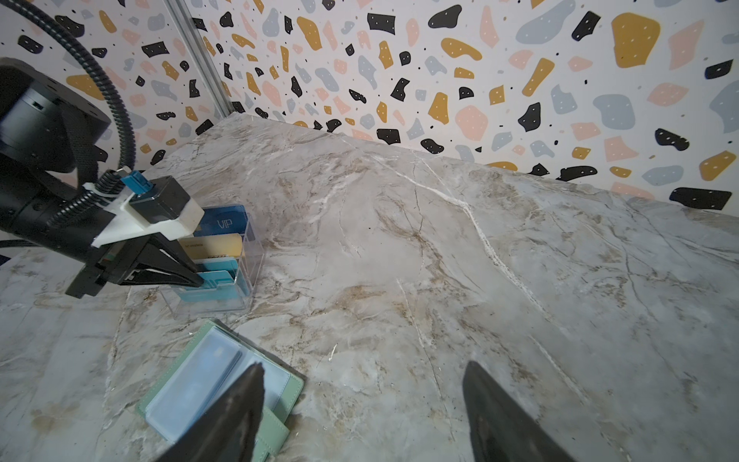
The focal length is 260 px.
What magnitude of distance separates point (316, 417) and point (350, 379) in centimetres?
4.6

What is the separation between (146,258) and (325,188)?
285 mm

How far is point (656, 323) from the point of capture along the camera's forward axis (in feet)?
0.92

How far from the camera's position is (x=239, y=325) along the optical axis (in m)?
0.33

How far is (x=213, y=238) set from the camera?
0.35m

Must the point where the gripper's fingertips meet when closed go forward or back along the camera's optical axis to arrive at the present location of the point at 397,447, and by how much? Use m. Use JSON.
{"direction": "forward", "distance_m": 0.145}

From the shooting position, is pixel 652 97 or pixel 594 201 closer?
pixel 652 97

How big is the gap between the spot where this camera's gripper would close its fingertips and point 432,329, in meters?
0.23

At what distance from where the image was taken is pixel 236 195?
50.5 cm

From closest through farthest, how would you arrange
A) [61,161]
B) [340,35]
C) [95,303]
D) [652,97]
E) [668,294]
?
[61,161], [668,294], [652,97], [95,303], [340,35]

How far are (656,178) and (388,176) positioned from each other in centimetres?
40.2

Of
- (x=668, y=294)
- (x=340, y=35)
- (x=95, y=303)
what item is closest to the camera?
(x=668, y=294)

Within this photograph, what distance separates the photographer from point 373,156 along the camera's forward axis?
0.54 meters

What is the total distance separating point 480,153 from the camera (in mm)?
499

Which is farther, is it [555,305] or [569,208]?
[569,208]

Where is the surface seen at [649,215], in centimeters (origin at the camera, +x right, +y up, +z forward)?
(40.8, 1.7, 37.0)

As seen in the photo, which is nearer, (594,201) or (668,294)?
(668,294)

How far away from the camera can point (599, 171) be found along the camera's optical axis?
41.6cm

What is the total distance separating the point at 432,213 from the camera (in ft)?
1.37

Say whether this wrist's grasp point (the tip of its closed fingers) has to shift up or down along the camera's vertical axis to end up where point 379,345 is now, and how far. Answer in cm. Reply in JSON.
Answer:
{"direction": "down", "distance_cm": 7.6}

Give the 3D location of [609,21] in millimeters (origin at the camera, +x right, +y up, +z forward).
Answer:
(295, 232, 312)

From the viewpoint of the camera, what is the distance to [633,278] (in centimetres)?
31.4

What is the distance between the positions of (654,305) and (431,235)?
0.26 m

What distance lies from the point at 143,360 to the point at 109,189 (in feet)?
0.72

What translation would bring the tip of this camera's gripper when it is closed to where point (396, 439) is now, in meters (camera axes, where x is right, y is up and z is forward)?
(0.032, -0.135, 0.149)

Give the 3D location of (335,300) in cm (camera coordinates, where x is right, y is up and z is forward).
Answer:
(-3.7, -8.9, 34.0)

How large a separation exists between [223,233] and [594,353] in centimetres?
45.4
